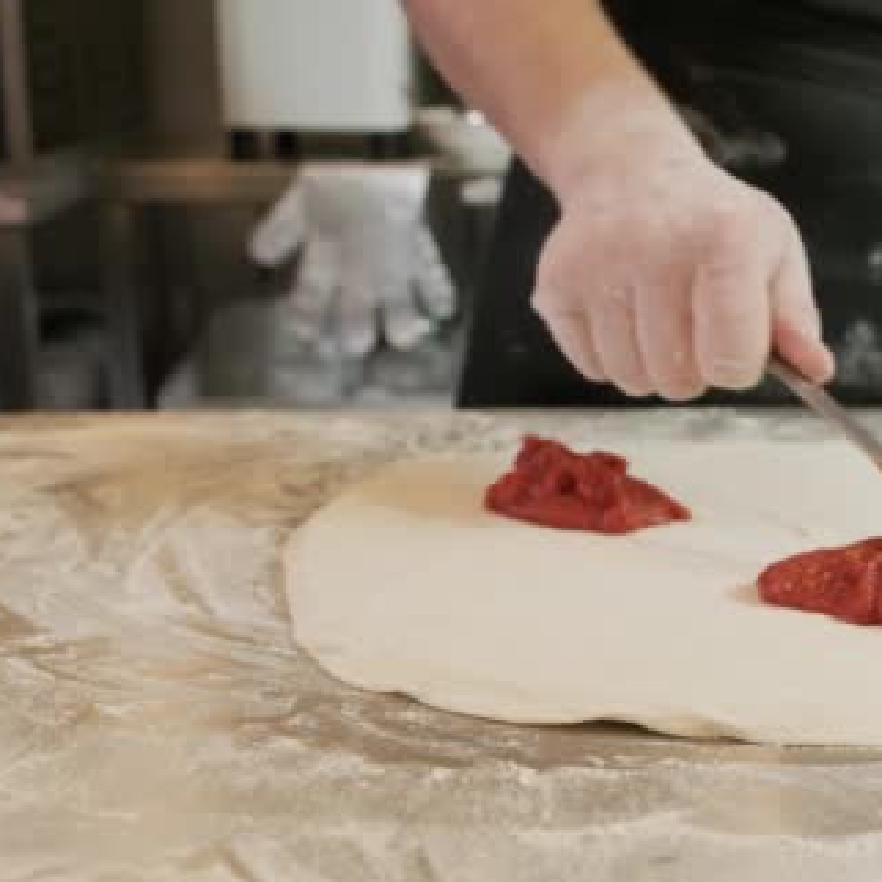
In terms of depth, which comes first from the camera: the pizza dough at column 707, row 608 or the white glove at column 358, row 256?
Answer: pizza dough
Find the true width of the white glove at column 358, row 256. I need it in m. Just the number.
Answer: 0.10
Estimate the distance that separates the pizza dough at column 707, row 608 and the white glove at column 358, row 256. I need it in m. Just the number.
Answer: 0.78
